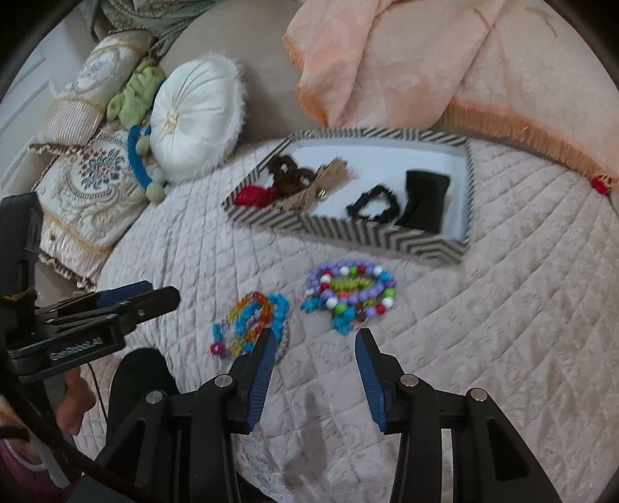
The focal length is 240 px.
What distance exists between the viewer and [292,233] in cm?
30.0

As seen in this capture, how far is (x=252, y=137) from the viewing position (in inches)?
24.06

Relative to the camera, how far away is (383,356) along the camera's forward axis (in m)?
0.093

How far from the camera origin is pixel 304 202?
300mm

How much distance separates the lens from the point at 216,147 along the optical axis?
1.579 ft

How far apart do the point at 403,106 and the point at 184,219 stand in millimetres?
485

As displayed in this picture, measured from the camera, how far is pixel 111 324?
3.49 inches

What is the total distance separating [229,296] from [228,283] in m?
0.021

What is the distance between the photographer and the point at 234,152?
576 millimetres

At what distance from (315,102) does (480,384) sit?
539 mm

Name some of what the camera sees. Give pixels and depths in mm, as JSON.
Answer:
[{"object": "quilted bed", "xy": [503, 310], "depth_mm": 162}, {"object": "striped tray", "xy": [348, 230], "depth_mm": 243}]

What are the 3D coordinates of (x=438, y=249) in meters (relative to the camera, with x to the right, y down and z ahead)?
(0.119, -0.023, 0.200)

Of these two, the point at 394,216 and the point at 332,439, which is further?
the point at 394,216

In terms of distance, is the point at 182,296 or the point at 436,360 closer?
the point at 436,360

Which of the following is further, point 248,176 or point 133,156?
point 133,156

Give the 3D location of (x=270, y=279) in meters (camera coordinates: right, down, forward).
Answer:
(-0.046, 0.006, 0.265)

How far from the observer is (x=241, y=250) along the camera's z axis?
1.028 ft

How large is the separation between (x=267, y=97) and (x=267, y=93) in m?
0.012
